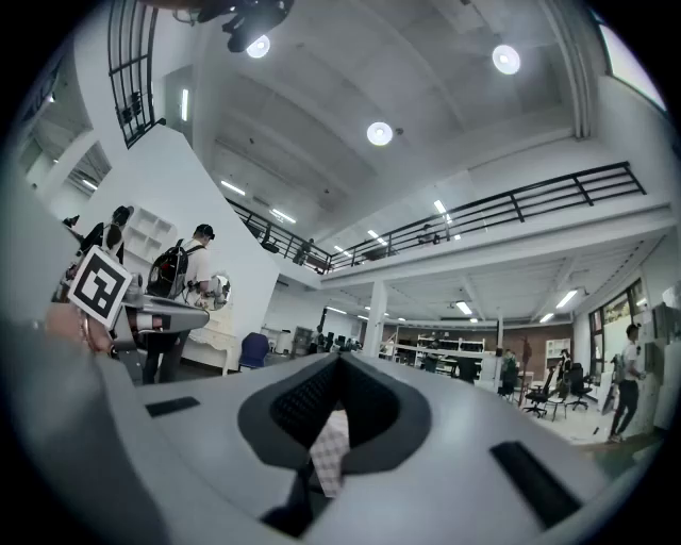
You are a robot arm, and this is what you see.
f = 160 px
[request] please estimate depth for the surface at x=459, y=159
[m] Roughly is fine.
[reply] 2.8 metres
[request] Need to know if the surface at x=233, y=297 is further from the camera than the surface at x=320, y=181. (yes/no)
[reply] no
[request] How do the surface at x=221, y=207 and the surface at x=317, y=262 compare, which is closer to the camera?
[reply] the surface at x=221, y=207
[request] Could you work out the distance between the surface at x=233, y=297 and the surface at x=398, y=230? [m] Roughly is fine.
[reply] 3.6 metres
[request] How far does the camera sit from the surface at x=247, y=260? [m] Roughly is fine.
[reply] 2.6 metres
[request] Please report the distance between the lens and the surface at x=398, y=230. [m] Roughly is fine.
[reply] 3.6 metres
